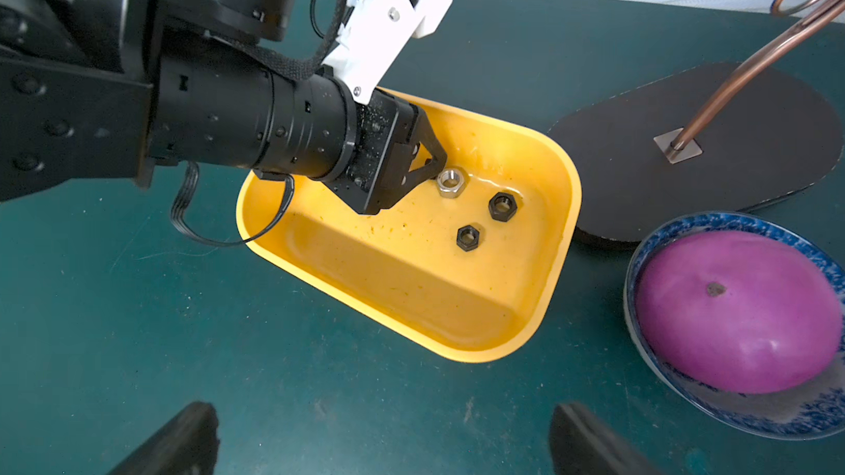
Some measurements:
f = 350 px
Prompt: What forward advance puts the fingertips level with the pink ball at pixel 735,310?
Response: Around 85 mm to go.

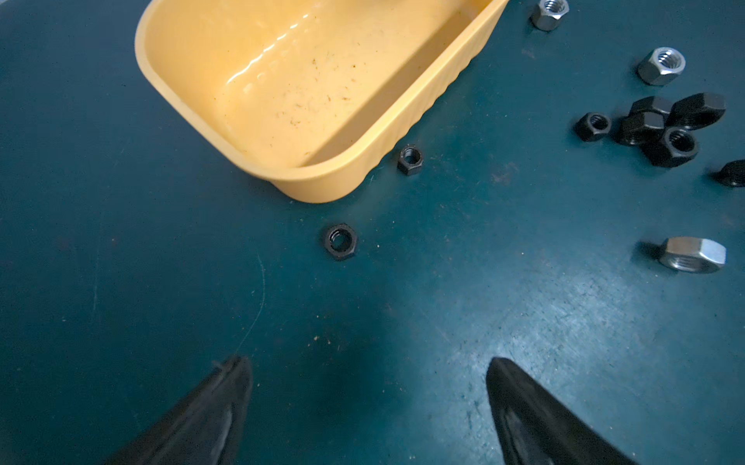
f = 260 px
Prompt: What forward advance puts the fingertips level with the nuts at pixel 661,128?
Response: Around 122 mm to go.

